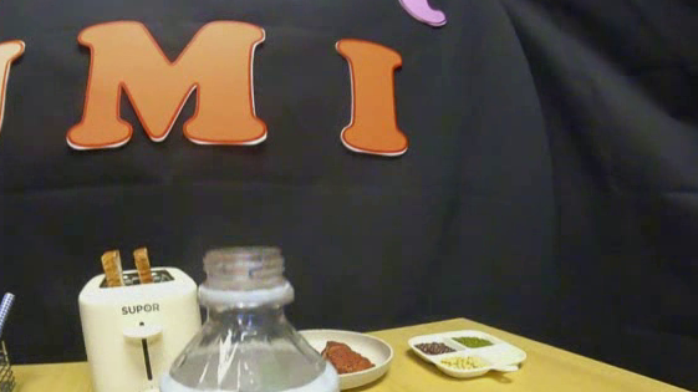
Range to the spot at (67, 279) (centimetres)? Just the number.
50.8
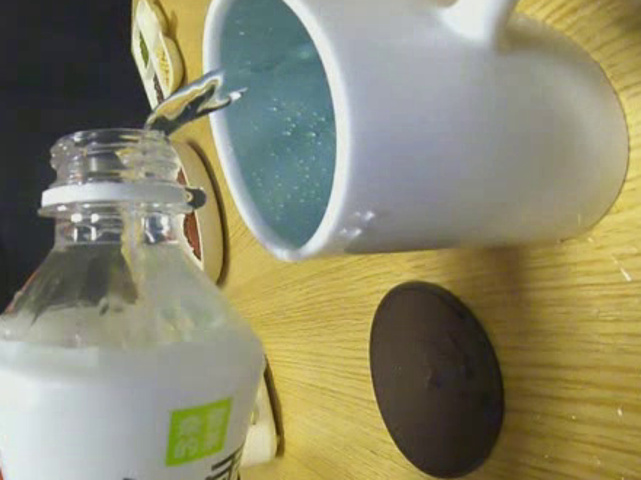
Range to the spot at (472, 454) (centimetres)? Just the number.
22.4
